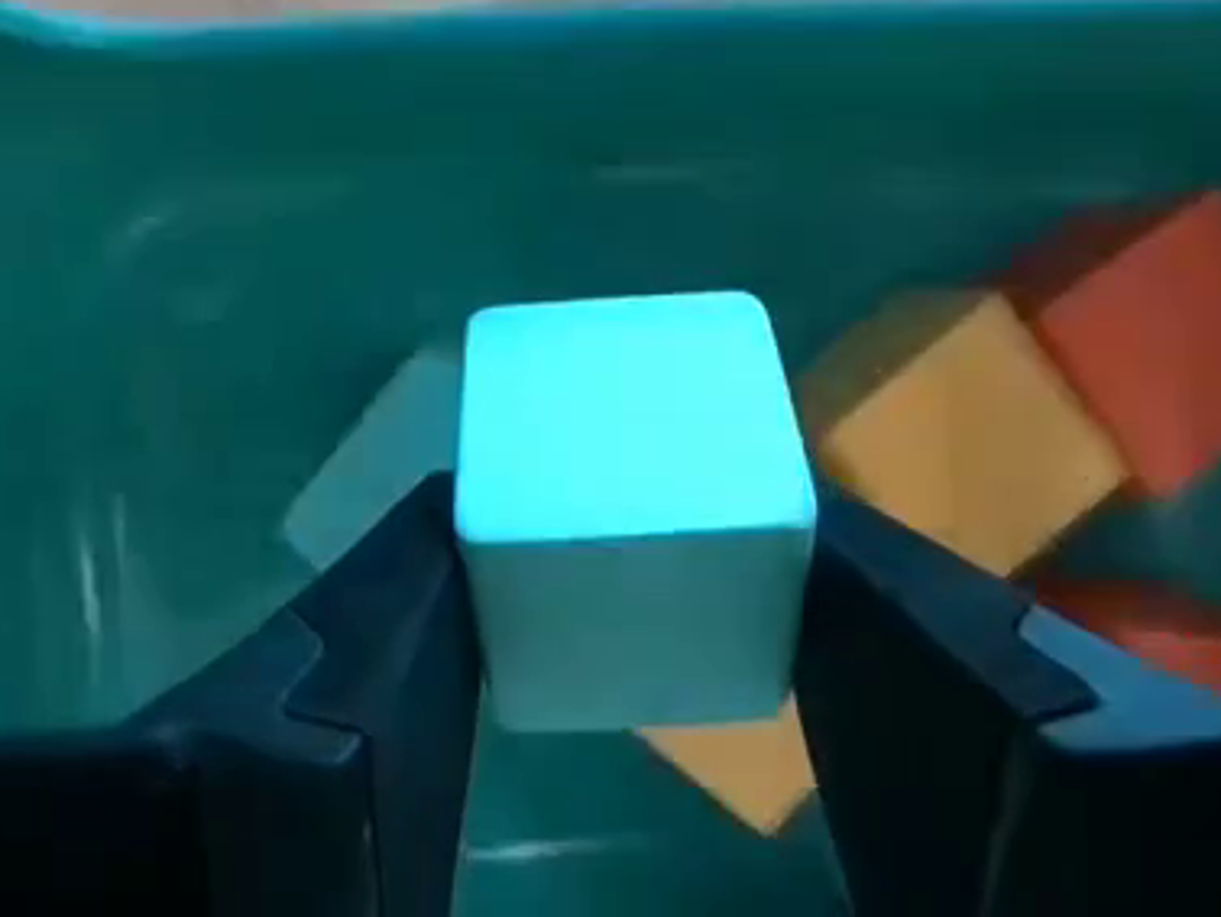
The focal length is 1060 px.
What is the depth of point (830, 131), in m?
0.154
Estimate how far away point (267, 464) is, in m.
0.162
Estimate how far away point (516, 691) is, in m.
0.096
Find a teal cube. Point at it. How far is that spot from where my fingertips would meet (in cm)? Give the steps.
Where the fingertips would meet: at (640, 514), depth ≈ 10.9 cm
Teal cube: at (636, 481), depth ≈ 8.7 cm
Ahead = object depth − fingertip depth = 8.7 − 10.9 = -2.2 cm
Right of the fingertips ≈ -0.2 cm
Down from the fingertips ≈ -0.6 cm
Straight-line distance = √(ahead² + right² + down²) = √((-2.2)² + (-0.2)² + (-0.6)²) = 2.3 cm
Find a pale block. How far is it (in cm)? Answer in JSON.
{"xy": [953, 432], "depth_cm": 13.9}
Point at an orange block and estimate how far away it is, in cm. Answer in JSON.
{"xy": [1148, 296], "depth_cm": 13.8}
